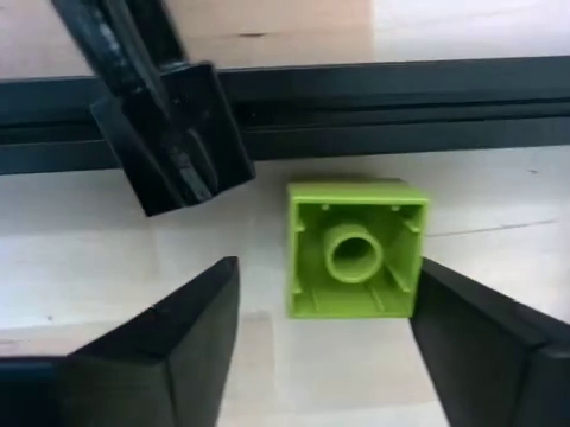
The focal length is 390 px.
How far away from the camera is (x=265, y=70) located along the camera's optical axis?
84 mm

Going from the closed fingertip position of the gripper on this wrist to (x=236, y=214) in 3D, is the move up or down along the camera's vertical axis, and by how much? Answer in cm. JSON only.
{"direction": "up", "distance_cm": 1.8}

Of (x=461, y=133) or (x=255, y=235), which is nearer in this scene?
(x=461, y=133)

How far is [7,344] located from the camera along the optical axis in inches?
4.90

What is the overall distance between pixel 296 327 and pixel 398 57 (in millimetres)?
86

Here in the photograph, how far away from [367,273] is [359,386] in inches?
2.36

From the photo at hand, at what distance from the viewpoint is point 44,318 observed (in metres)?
0.122

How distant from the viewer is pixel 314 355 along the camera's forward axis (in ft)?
0.428

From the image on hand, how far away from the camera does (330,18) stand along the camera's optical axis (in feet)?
0.305

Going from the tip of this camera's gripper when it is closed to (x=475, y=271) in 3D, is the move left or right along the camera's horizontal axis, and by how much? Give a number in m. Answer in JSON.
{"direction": "right", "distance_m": 0.048}

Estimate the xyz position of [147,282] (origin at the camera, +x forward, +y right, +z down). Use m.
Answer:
(0.120, -0.042, 0.021)

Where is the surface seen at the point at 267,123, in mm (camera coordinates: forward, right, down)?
(89, -4, -21)

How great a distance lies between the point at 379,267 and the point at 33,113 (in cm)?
9.1

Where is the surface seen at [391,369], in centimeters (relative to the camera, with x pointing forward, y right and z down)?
(13.4, 3.7, 5.4)

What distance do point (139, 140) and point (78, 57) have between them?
0.039m

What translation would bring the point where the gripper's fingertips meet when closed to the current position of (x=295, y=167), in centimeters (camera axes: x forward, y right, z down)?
(0.0, -1.0, -3.1)

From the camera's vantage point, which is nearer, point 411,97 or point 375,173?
point 411,97

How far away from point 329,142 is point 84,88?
0.056 metres

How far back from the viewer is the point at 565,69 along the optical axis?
0.086m

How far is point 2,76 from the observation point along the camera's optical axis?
9.6cm

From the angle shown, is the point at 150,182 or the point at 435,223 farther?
the point at 435,223

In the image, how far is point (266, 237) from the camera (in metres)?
0.116

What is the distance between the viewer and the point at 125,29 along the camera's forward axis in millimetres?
65

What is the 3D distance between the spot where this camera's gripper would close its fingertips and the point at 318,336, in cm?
3.0

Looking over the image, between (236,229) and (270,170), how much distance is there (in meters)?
0.020
